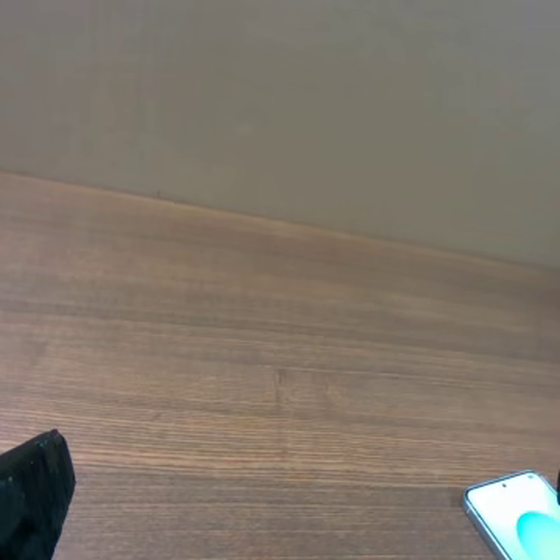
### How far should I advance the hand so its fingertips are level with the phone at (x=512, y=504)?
15.6 cm

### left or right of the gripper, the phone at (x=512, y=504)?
right

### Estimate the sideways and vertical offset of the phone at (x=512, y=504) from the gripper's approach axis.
right by 12.2 cm / down by 20.0 cm

